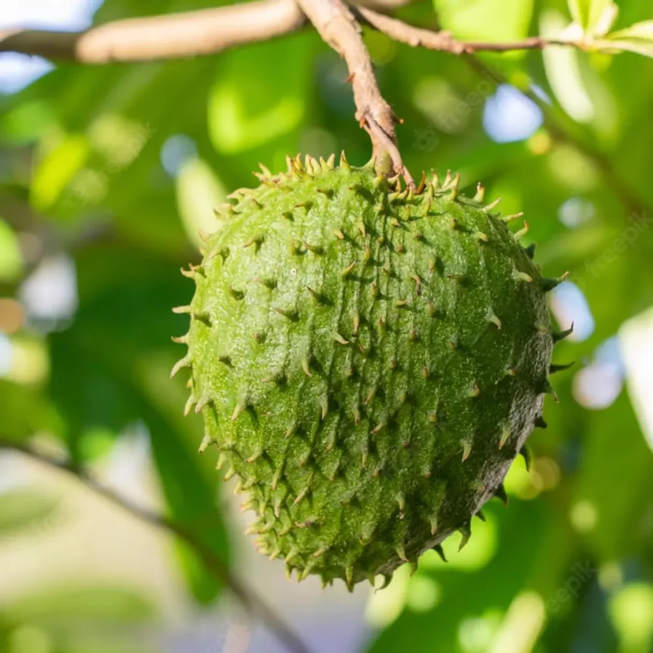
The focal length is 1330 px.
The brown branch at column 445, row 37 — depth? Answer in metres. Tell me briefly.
0.527 meters from the camera.
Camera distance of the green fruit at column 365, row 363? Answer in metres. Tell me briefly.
0.516 meters.
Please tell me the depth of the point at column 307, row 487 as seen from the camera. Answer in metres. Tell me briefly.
The camera is 0.526 meters from the point at column 307, row 487.
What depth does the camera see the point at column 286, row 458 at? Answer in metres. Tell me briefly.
Close to 0.524 meters.
